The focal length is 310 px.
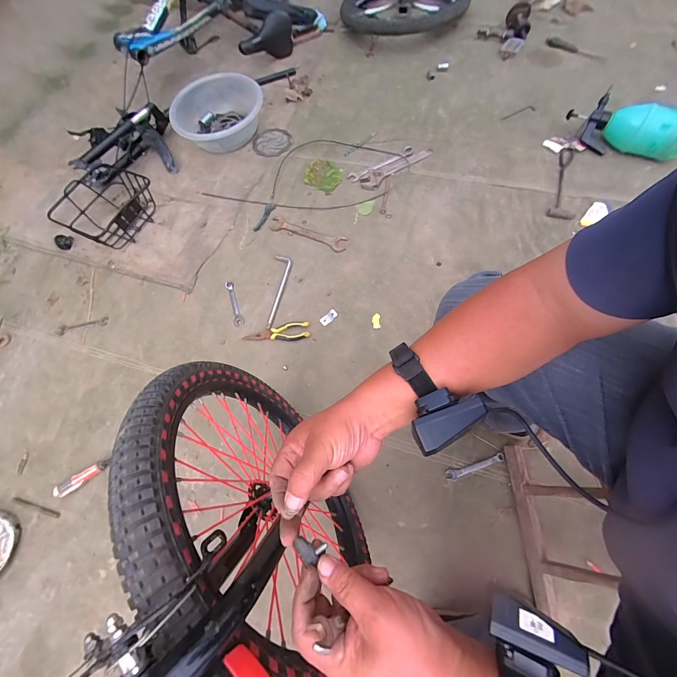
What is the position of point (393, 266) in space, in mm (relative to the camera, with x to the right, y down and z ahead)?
(164, -218, 920)

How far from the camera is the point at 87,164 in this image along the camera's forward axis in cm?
102.6

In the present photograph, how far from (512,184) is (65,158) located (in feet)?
5.42

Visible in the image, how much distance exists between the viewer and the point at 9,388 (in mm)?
869

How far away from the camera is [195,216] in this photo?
108.5cm

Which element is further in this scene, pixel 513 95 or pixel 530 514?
pixel 513 95

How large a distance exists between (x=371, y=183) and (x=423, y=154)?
0.20 metres

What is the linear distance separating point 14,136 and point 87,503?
1532 millimetres

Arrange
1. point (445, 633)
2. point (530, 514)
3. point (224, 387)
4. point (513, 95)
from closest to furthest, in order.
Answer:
point (445, 633)
point (224, 387)
point (530, 514)
point (513, 95)

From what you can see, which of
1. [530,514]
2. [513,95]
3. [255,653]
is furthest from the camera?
[513,95]

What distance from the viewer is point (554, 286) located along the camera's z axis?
10.37 inches

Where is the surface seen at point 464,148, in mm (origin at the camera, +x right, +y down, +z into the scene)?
(418, -632, 1017)

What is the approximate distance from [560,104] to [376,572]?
4.355 ft

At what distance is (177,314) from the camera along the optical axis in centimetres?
94.0

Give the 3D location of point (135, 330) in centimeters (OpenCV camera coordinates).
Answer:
(-61.1, -2.4, 92.2)

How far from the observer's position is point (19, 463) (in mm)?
797

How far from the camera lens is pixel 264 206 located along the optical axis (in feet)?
3.51

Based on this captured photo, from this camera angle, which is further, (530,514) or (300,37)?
(300,37)

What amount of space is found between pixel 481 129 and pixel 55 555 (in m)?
1.68

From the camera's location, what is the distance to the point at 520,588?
617 millimetres

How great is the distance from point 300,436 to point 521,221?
0.94 metres

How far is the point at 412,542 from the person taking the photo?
67.1 cm

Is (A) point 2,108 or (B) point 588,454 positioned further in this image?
(A) point 2,108
